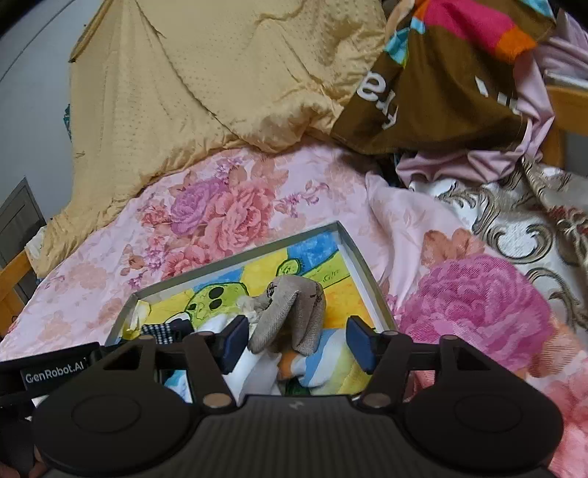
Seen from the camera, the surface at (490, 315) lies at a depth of 6.8 in.
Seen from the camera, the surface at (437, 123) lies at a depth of 11.2 in.
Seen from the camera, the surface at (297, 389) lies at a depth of 7.1 in.
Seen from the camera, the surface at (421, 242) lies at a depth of 10.4 in.
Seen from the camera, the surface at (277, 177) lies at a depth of 19.8 in.
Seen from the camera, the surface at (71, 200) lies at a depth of 28.3 in.
